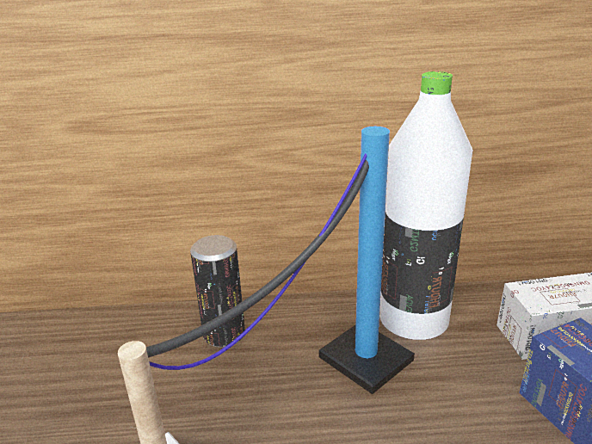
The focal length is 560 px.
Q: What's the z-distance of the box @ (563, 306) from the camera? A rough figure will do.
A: 63 centimetres
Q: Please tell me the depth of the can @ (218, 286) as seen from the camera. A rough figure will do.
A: 63 centimetres
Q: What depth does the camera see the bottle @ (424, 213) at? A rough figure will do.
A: 60 centimetres
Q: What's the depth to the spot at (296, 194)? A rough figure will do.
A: 101 centimetres
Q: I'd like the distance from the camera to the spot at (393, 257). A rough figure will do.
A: 65 centimetres
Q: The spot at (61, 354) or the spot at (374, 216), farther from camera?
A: the spot at (61, 354)
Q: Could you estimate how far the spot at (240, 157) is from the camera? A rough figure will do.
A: 96 centimetres
